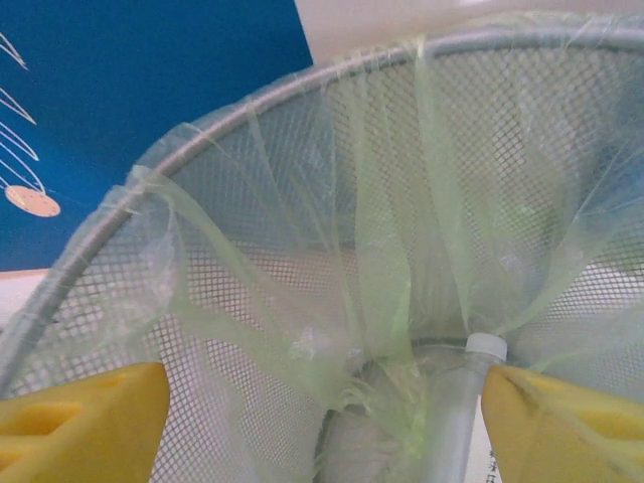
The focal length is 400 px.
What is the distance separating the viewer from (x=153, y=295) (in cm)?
14.9

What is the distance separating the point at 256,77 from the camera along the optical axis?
0.582 feet

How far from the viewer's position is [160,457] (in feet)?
0.530

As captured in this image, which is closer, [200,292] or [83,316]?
[83,316]

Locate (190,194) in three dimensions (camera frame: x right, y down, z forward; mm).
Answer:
(-50, -18, 153)

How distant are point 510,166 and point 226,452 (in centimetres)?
19.4

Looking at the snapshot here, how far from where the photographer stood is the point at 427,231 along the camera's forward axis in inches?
8.75

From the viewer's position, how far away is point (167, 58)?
173mm

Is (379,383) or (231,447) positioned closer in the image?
(231,447)

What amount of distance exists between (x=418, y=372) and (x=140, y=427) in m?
0.299

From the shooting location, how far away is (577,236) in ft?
0.594

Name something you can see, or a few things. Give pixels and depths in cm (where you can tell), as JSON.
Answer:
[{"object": "clear white-capped bottle", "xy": [458, 423]}, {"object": "bin", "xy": [301, 202], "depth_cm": 18.9}]

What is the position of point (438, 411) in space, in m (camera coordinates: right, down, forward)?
(0.092, 0.132, 0.307)

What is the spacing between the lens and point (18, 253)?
34.6 cm

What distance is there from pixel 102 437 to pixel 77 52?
17.3 centimetres

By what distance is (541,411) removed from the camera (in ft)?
0.231

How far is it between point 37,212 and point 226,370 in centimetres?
20.6

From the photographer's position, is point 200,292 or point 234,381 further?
point 234,381
